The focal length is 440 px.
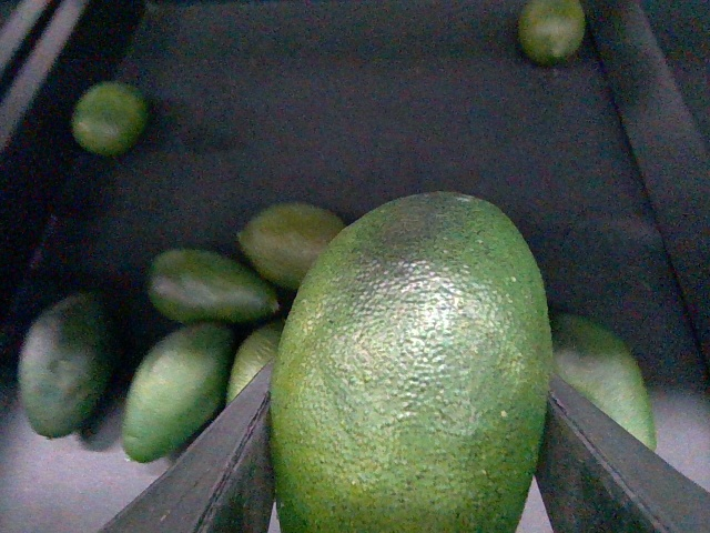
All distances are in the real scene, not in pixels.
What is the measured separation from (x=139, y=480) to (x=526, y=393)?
0.295 m

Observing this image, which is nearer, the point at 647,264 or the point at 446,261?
the point at 446,261

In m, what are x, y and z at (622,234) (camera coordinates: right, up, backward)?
(0.217, 0.030, -0.356)

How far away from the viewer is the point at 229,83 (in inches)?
18.57

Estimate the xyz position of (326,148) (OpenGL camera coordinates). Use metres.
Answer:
(-0.027, 0.117, -0.420)

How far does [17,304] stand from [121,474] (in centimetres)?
17.1

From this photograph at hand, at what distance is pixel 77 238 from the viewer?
0.382 m

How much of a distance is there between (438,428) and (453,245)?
3.0 centimetres

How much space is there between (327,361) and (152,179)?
1.310 ft

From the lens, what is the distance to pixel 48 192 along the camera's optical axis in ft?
1.275

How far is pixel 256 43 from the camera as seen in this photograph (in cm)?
50.2

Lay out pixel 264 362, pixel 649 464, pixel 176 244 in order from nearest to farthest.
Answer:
pixel 649 464, pixel 264 362, pixel 176 244

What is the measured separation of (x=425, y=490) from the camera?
0.215 feet

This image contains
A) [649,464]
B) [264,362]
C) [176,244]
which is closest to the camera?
[649,464]

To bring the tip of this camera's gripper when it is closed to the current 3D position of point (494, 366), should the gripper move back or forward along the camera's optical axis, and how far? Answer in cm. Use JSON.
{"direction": "back", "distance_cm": 3.0}

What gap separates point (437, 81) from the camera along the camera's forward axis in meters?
0.456

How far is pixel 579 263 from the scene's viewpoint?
1.132 ft

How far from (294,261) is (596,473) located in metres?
0.256

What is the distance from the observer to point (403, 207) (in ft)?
0.289

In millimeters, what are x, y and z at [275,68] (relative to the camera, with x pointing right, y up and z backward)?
(-87, 222, -480)

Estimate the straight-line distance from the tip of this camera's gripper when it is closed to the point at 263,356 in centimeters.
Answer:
18.3

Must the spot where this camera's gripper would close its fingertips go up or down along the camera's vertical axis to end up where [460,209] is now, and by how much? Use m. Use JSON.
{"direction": "up", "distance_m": 0.034}

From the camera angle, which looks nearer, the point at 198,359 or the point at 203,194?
the point at 198,359

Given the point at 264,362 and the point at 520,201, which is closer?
the point at 264,362

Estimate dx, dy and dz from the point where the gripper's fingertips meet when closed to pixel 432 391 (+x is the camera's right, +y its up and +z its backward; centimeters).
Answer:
(0.4, 0.4, 3.2)

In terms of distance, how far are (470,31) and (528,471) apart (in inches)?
20.62

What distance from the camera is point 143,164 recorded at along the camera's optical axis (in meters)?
0.420
